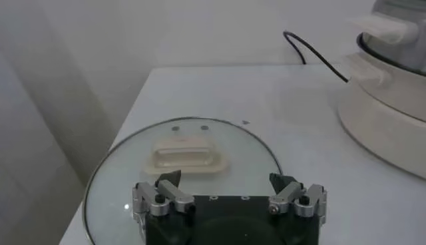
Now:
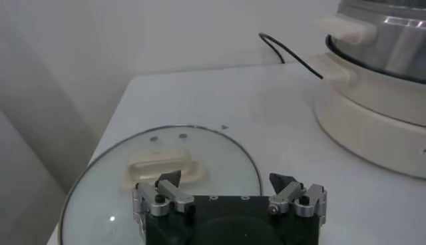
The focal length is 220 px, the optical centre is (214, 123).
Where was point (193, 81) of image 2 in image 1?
[214, 76]
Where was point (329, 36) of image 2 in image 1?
[360, 35]
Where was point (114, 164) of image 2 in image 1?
[136, 150]
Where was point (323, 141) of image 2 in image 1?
[347, 143]
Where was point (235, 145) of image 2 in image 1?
[257, 140]
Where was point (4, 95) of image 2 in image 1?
[30, 79]
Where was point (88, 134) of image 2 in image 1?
[106, 122]
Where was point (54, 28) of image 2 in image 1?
[83, 16]
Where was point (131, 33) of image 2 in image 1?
[156, 25]
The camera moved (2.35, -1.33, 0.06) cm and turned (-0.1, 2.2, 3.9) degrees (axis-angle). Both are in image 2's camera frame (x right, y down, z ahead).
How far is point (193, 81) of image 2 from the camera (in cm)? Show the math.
In image 1: (214, 76)
Lens distortion: small
Corrected for the turn = (214, 76) rotated by (0.1, -2.2, -3.9) degrees = (202, 76)
Disparity in x = 202 - 193 = 9 px, too small to triangulate
Depth by eye ~ 57.7 cm
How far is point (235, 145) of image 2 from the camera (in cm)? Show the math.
In image 1: (257, 140)
Lens distortion: small
Corrected for the turn = (257, 140) rotated by (0.1, -2.2, -3.9) degrees = (249, 137)
Disparity in x = 249 - 235 = 14 px
Pixels from centre = 249 - 214 = 35 px
Depth = (focal length * move right - pixels from centre * move ahead) / disparity = (220 * 2.35 - 35 * 0.06) / 14 = (517 - 2.1) / 14 = 514.9 / 14 = 36.8 cm
